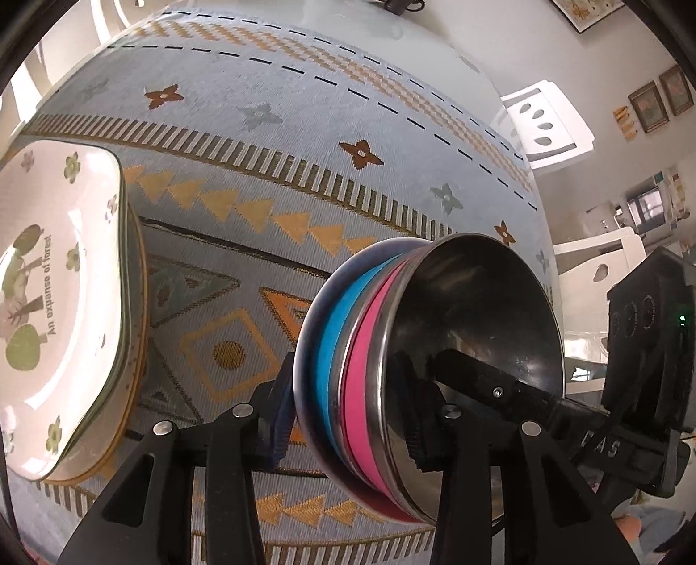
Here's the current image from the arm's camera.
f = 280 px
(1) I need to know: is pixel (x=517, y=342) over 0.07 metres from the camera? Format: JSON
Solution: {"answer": true}
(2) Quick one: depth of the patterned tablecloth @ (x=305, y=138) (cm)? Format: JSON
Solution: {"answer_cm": 21.1}
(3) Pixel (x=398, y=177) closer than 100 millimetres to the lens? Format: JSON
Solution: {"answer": false}
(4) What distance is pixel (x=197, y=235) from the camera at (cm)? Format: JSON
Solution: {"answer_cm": 15.4}
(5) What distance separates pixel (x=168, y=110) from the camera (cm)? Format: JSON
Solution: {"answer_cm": 16.5}
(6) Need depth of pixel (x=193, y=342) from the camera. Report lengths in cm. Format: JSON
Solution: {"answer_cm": 13.7}
